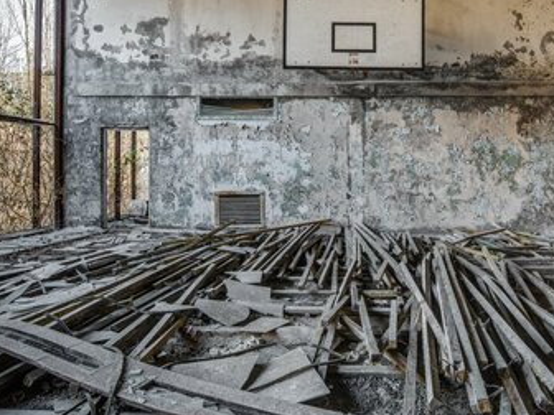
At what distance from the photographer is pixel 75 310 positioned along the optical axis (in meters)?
3.40

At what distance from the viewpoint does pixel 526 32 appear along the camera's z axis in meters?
6.25

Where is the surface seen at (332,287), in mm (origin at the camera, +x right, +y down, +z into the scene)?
(508, 690, 3900)

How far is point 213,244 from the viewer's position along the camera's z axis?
18.4 ft

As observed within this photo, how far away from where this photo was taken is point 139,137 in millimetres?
10230

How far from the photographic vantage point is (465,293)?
11.1ft

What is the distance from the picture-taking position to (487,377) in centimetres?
223

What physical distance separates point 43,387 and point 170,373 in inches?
27.9

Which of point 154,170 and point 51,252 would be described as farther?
point 154,170

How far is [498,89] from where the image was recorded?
6278 millimetres

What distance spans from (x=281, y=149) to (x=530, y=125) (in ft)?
13.0

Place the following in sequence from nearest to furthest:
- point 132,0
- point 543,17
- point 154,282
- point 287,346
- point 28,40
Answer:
point 287,346
point 154,282
point 543,17
point 132,0
point 28,40

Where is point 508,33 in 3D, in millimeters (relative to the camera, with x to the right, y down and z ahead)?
(3701, -2783, 6300)

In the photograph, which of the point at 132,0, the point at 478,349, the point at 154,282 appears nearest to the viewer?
the point at 478,349

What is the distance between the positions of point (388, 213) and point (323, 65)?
248cm

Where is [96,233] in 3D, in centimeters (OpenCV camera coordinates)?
(-260, 34, 724)

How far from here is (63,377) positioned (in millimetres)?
2561

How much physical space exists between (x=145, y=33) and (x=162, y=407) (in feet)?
21.2

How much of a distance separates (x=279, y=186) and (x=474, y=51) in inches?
149

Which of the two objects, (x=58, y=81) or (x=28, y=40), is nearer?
(x=58, y=81)

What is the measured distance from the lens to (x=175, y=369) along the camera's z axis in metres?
2.68

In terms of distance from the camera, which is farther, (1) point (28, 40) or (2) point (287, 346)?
(1) point (28, 40)

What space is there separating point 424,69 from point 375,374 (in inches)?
213
